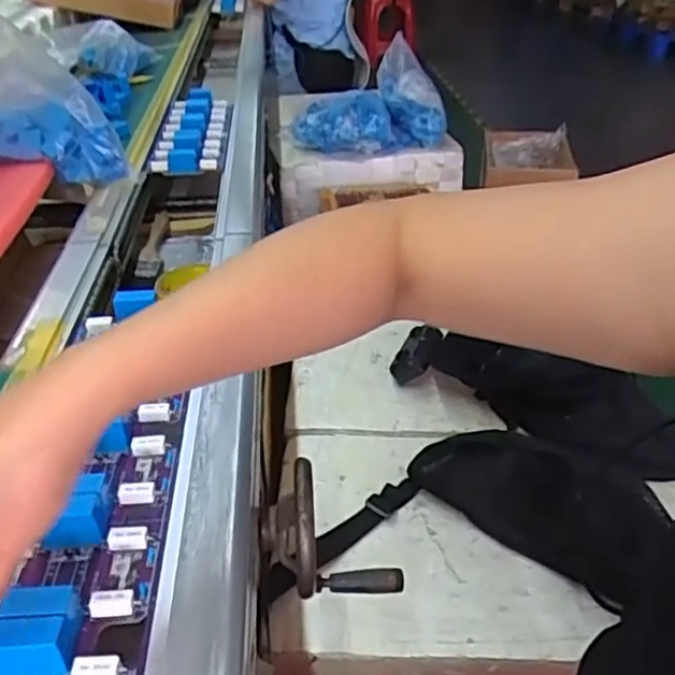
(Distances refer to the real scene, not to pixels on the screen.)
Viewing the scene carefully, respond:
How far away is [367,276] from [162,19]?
5.451 feet

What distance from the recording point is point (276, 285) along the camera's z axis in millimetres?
341

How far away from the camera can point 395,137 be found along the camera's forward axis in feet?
4.79

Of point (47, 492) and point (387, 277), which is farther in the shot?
point (387, 277)

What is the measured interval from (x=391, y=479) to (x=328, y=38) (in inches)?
62.00

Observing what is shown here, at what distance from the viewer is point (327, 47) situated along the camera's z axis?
1994 mm

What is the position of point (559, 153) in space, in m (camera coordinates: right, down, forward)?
(0.563, -0.467, 1.749)

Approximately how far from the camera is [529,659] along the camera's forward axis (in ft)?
1.96

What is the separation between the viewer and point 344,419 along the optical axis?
0.85 m

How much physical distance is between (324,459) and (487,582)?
0.753ft

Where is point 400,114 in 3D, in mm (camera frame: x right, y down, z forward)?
(134, -476, 1474)

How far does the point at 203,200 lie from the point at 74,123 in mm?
228

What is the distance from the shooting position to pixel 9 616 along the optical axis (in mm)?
350

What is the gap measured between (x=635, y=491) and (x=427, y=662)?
246 millimetres

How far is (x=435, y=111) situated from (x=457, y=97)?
1335 mm

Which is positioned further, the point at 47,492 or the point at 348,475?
the point at 348,475

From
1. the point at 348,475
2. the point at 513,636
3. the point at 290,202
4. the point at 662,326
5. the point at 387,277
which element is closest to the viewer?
the point at 662,326

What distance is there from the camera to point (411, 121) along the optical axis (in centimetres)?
147.2

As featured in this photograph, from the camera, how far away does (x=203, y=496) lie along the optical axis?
1.423 ft

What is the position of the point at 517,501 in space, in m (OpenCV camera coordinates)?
(0.177, 0.161, 0.679)

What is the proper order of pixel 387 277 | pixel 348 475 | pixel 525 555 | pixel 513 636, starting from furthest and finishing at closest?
pixel 348 475
pixel 525 555
pixel 513 636
pixel 387 277

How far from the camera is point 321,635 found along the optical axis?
614 mm

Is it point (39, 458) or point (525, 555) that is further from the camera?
point (525, 555)
